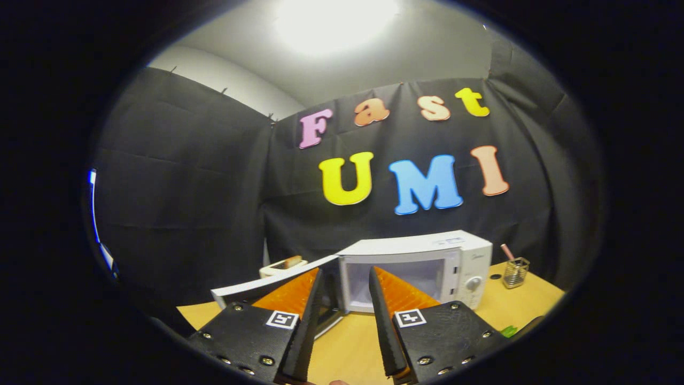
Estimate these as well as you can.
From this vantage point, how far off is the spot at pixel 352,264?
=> 45.9 cm
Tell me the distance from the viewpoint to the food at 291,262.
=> 60.7 cm
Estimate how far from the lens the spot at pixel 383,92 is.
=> 98.1 cm
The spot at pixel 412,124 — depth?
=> 87.1 cm
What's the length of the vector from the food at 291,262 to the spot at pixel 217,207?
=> 61.2 cm
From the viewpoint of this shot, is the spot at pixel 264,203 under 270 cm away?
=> yes
